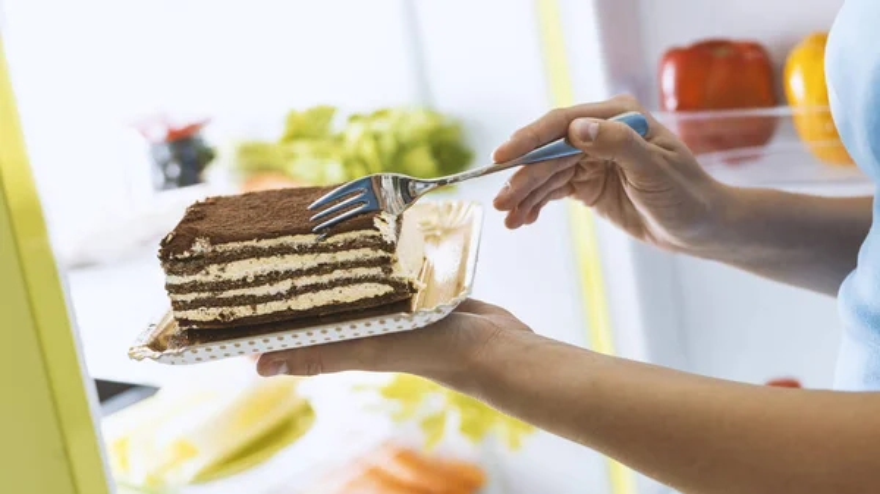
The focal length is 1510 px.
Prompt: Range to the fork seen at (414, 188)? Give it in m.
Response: Relative to the camera, the fork seen at (414, 188) sits at a depth of 0.76 meters.

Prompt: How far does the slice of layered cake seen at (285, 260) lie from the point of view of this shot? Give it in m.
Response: Measured from the camera, the slice of layered cake seen at (285, 260) is 0.75 meters away.

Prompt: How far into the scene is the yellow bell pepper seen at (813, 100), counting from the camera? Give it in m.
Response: From the lens, the yellow bell pepper seen at (813, 100) is about 1.02 meters away.

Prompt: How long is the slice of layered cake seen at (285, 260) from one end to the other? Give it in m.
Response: The length of the slice of layered cake seen at (285, 260) is about 0.13 meters.

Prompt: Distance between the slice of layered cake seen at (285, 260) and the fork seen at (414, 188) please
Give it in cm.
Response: The actual distance between the slice of layered cake seen at (285, 260) and the fork seen at (414, 188) is close to 7 centimeters.

